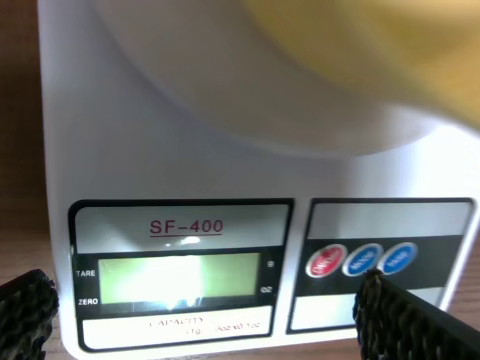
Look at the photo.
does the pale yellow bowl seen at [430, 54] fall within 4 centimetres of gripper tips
No.

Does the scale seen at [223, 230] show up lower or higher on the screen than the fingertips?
Higher.

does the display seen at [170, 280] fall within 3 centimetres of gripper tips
Yes.

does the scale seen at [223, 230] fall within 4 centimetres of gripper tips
Yes.

